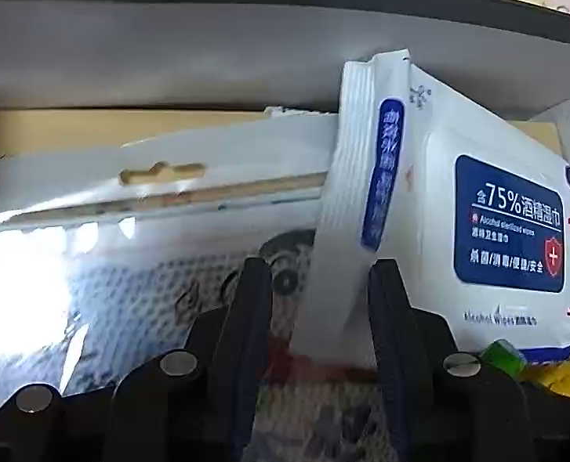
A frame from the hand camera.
pixel 393,100 → pixel 132,226 length (cm)	9
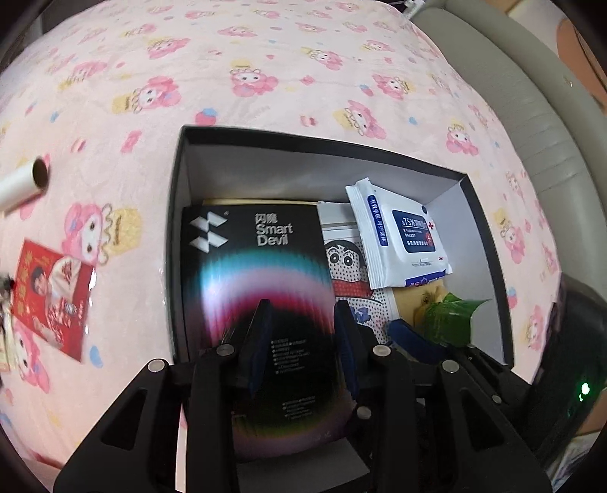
pixel 175,102 → pixel 309,55 length (cm)	30
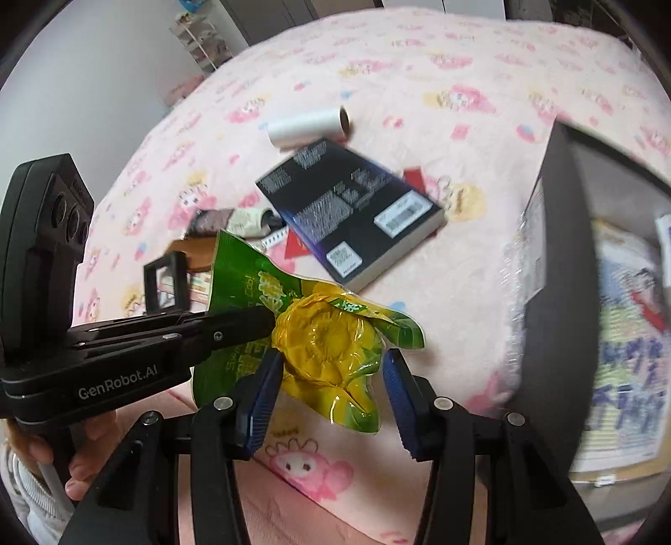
pixel 505,146 → pixel 333,216 length (cm)	22
